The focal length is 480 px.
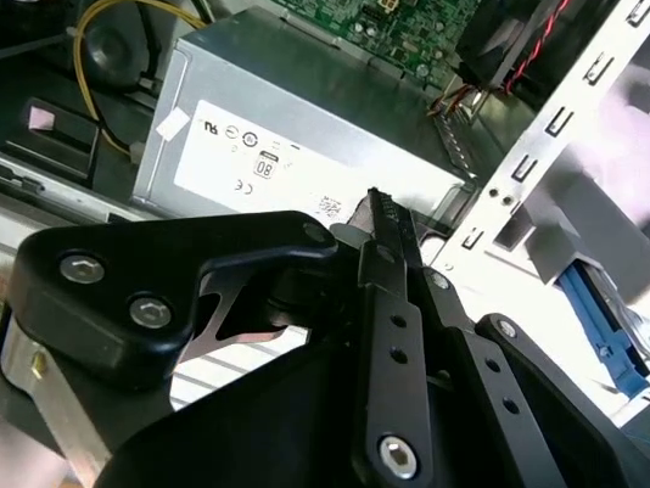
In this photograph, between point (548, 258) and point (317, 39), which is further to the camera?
point (548, 258)

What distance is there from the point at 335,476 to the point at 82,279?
0.050 m

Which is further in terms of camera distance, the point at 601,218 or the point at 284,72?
the point at 601,218

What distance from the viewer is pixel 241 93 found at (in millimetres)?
201

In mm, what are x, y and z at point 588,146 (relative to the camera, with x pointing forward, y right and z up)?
(351, 197, 73)

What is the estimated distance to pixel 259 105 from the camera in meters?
0.203

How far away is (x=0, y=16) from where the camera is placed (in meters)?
0.267

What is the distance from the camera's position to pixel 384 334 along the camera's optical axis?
9.0 centimetres

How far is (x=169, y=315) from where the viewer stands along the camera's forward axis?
0.259 ft

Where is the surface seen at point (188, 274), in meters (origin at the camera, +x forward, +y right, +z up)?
(0.089, -0.025, -0.006)

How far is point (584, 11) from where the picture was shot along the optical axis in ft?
0.562

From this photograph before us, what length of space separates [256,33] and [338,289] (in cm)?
19.3

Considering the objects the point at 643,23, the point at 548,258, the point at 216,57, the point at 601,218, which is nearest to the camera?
the point at 643,23

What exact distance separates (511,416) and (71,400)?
71mm

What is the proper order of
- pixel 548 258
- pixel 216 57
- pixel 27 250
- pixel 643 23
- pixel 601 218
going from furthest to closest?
pixel 548 258
pixel 601 218
pixel 216 57
pixel 643 23
pixel 27 250

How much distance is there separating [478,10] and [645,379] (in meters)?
0.225

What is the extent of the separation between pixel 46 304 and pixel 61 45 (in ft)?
1.065

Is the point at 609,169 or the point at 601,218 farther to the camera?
the point at 609,169

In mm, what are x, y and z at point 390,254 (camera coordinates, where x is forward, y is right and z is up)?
(126, 17, -3)

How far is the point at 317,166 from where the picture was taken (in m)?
0.214

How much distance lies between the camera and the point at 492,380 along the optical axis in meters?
0.089

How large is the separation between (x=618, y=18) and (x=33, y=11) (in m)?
0.304

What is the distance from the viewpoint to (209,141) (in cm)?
21.3
